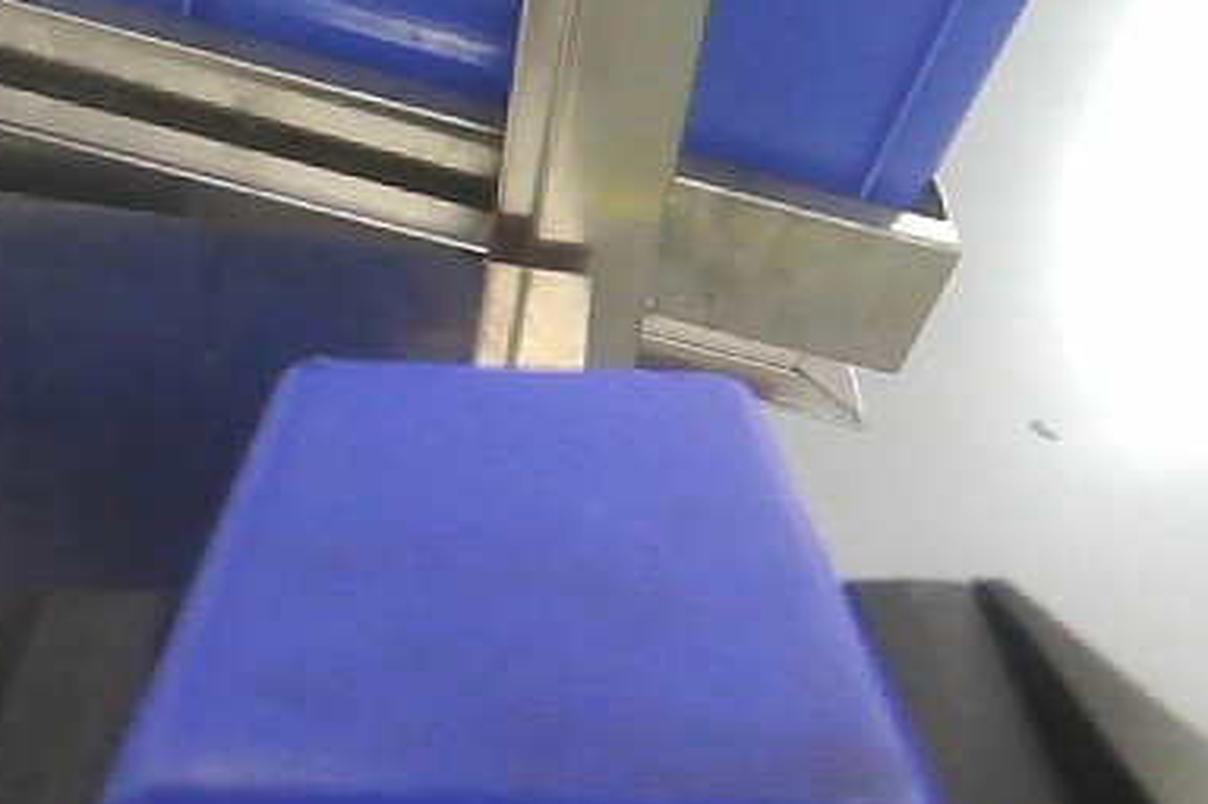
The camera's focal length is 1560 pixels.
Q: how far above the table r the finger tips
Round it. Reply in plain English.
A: The drop is 23 cm.
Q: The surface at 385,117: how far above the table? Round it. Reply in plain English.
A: It's 3 cm up.
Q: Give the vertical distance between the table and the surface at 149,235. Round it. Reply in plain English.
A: It's 0 cm up.
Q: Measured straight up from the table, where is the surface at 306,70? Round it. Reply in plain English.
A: It's 4 cm up.
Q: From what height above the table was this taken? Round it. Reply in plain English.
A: The camera is at 32 cm.
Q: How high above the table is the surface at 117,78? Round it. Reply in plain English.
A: It's 2 cm up.
